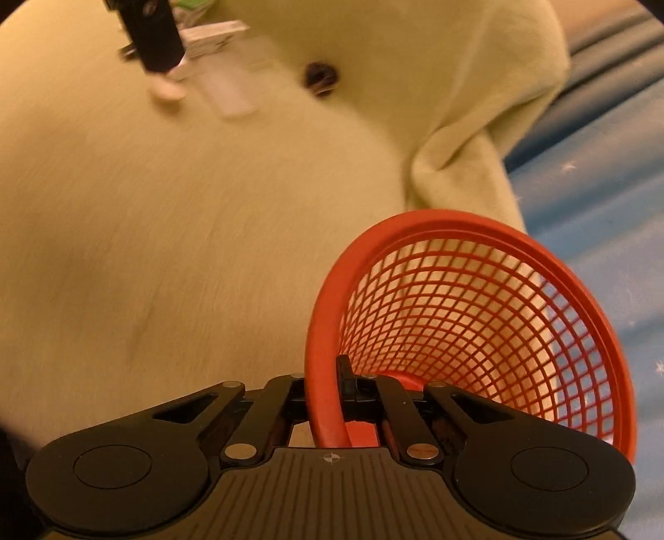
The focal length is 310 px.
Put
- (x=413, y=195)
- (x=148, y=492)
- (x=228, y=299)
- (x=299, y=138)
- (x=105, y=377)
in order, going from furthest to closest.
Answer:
(x=413, y=195), (x=299, y=138), (x=228, y=299), (x=105, y=377), (x=148, y=492)

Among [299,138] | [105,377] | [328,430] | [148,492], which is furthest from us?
[299,138]

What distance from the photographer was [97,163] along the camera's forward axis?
7.55 inches

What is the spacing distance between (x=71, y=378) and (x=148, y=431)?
17.1cm

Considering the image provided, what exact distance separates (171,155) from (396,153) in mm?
405

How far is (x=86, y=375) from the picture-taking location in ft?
0.53

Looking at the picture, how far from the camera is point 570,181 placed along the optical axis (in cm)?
38.1

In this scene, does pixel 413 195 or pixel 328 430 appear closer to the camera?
pixel 328 430

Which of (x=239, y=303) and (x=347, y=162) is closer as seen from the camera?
(x=239, y=303)

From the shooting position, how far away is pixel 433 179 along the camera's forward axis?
0.45m

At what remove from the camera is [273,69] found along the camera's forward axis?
388 mm

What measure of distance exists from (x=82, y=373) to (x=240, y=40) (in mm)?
474

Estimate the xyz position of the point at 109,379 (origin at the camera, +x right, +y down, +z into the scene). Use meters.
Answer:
(-0.151, 0.065, 0.172)

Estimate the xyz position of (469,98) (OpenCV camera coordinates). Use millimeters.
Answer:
(240, -314, 413)

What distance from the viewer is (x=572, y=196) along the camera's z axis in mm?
385

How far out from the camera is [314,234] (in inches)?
13.07

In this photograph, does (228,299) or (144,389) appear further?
(228,299)

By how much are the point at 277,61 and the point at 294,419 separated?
1.672 ft

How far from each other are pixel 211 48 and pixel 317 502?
460 mm

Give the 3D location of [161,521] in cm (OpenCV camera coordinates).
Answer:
(-2.6, 3.7, 3.3)

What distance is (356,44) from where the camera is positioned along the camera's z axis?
0.39 meters

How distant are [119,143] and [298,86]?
30.4cm

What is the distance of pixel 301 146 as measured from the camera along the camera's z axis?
36.4cm
